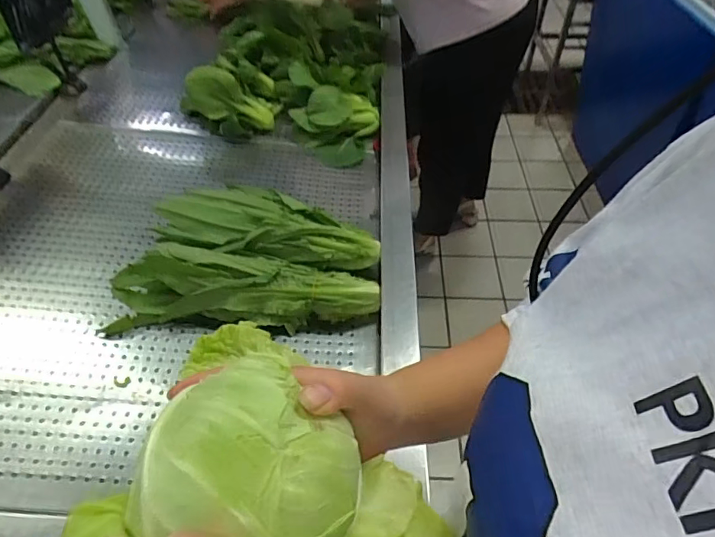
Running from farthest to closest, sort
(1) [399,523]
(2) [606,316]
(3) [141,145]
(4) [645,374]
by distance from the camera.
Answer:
(3) [141,145]
(1) [399,523]
(2) [606,316]
(4) [645,374]

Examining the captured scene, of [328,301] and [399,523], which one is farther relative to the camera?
[328,301]

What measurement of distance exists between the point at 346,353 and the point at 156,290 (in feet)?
0.86

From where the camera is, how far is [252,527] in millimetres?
216

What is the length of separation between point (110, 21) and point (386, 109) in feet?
1.85

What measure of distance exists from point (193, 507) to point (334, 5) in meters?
1.01

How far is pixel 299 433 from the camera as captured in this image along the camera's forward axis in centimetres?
24.3

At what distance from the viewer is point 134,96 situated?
895 millimetres

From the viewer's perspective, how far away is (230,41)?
0.90 metres

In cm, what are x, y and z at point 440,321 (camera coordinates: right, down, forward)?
(23.6, 15.1, 139.7)

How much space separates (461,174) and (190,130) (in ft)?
3.27

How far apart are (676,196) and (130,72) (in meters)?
0.98

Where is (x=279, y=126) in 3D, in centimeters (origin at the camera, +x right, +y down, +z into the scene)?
(-13.9, -25.2, 87.3)

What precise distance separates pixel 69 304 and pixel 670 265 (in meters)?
0.68

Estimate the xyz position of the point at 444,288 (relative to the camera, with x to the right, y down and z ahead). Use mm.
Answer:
(256, 60, 1454)

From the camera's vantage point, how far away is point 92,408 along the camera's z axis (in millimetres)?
568

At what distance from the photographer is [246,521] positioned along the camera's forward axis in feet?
0.71

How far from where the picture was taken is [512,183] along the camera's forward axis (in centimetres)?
155.6

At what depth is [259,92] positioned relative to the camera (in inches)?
34.66

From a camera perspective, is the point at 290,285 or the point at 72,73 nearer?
the point at 290,285

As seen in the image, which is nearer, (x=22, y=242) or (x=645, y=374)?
(x=645, y=374)

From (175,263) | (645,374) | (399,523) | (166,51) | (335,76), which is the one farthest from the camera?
(166,51)

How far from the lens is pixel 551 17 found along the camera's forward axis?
67.76 inches
